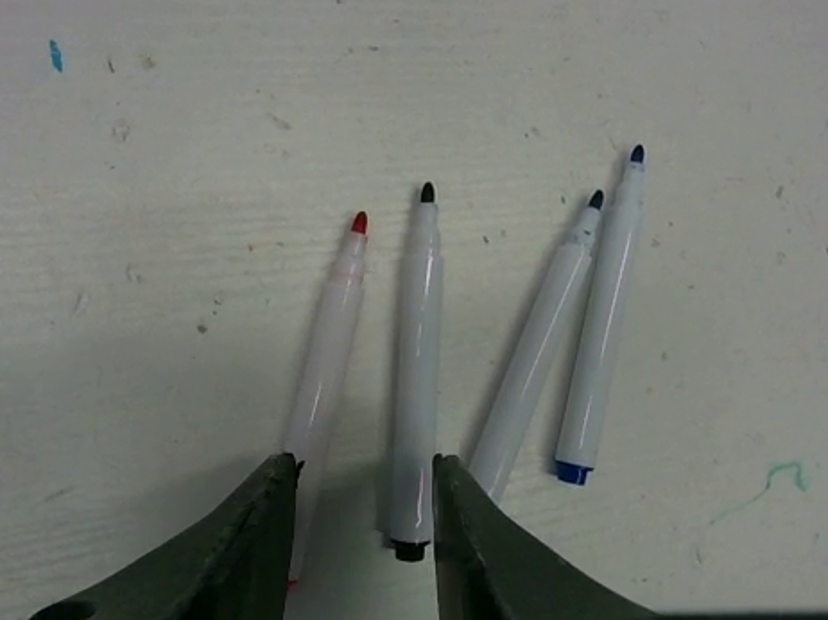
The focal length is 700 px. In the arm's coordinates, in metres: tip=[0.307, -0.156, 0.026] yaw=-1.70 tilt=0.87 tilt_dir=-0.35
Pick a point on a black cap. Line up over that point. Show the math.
Black cap: at (411, 552)
Going straight down, the gripper lands at: (358, 454)
Offset right in the image ≈ 0.012 m
Offset up in the image ≈ -0.024 m
Image right, in the arm's axes = (cos(yaw), sin(yaw)) = (cos(-1.70), sin(-1.70)) = (-0.129, -0.992)
Image up, in the arm's axes = (-sin(yaw), cos(yaw)) = (0.992, -0.129)
Move = offset right × image right + offset up × image up = 0.012 × (-0.129, -0.992) + (-0.024) × (0.992, -0.129) = (-0.025, -0.009) m
New position = tip + move = (0.307, -0.156) + (-0.025, -0.009) = (0.282, -0.165) m
Length of the move = √((-0.025)² + (-0.009)²) = 0.027 m
Lined up before moving (within 0.02 m)? 0.027 ≥ 0.02, so no
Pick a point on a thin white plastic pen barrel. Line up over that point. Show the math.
Thin white plastic pen barrel: at (420, 314)
Going straight down, the gripper lands at: (358, 454)
Offset right in the image ≈ 0.015 m
Offset up in the image ≈ 0.033 m
Image right, in the arm's axes = (cos(yaw), sin(yaw)) = (cos(-1.70), sin(-1.70)) = (-0.129, -0.992)
Image up, in the arm's axes = (-sin(yaw), cos(yaw)) = (0.992, -0.129)
Move = offset right × image right + offset up × image up = 0.015 × (-0.129, -0.992) + 0.033 × (0.992, -0.129) = (0.031, -0.019) m
New position = tip + move = (0.307, -0.156) + (0.031, -0.019) = (0.338, -0.175) m
Length of the move = √(0.031² + (-0.019)²) = 0.036 m
Lined up before moving (within 0.02 m)? 0.036 ≥ 0.02, so no
